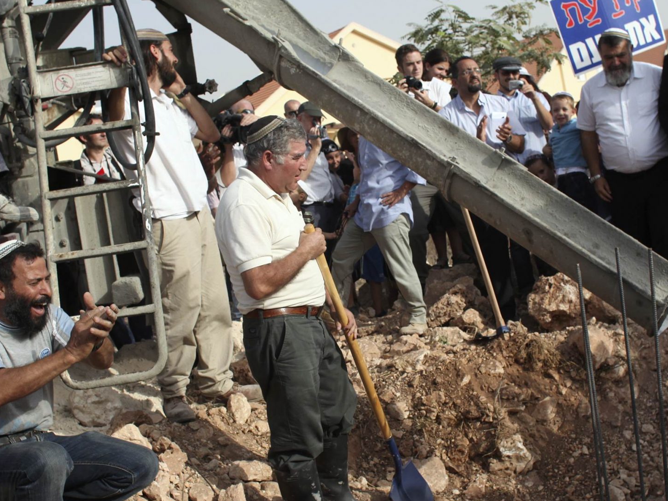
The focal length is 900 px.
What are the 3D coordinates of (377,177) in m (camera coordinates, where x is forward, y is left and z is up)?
(6.61, -0.33, 0.54)

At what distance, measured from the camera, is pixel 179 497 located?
468cm

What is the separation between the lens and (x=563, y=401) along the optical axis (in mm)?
5440

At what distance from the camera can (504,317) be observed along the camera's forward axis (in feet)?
22.1

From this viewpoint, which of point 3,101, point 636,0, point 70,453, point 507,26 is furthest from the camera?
point 507,26

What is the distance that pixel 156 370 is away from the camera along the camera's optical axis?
4466mm

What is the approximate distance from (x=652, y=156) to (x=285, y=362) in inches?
118

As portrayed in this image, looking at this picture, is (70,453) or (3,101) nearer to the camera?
(70,453)

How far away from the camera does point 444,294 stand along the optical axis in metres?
7.01

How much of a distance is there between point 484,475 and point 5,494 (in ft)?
8.82

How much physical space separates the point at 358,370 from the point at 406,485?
0.67 m

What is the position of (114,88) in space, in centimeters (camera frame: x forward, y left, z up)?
(464, 109, 81)

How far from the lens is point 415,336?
254 inches

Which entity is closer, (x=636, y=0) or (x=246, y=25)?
(x=246, y=25)

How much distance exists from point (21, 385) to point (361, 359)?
5.65ft

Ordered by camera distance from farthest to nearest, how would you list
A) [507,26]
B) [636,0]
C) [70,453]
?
[507,26], [636,0], [70,453]

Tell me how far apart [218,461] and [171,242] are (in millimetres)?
1252

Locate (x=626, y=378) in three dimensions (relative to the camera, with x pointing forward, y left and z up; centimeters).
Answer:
(544, -181, -79)

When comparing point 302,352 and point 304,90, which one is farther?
point 304,90

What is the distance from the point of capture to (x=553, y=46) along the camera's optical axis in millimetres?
16717

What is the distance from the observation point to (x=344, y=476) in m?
4.63

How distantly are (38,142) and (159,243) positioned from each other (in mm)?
899

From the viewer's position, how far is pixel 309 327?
428 centimetres
